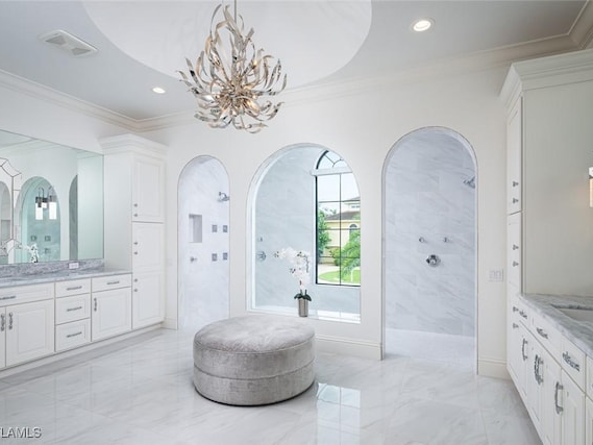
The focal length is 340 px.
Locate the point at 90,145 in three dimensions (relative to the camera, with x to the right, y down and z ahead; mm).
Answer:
(-2671, -998, 4477)

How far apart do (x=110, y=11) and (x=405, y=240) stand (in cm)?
418

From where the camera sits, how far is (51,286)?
3451mm

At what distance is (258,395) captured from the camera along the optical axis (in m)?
2.61

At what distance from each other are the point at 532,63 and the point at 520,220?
1151 mm

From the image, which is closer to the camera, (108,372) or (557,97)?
(557,97)

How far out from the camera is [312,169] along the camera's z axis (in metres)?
6.11

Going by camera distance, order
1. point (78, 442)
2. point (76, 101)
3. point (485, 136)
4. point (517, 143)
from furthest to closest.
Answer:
point (76, 101), point (485, 136), point (517, 143), point (78, 442)

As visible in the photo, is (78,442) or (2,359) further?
(2,359)

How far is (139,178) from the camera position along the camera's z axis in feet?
14.8

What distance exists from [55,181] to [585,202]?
17.1ft

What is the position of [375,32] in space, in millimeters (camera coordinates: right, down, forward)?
(659, -1575, 2829)

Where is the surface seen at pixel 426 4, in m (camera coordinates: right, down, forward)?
(0.95, -1.58, 2.47)

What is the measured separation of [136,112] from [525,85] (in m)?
4.52

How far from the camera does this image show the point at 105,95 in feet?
13.6

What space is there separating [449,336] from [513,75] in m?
3.27

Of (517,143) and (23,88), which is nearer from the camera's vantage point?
(517,143)

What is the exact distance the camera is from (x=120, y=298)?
13.7 ft

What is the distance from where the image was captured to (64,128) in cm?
419

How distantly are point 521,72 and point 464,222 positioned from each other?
2.41m

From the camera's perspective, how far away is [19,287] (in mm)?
3183

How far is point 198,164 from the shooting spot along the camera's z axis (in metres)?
4.87

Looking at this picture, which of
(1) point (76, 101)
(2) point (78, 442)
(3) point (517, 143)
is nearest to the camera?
(2) point (78, 442)
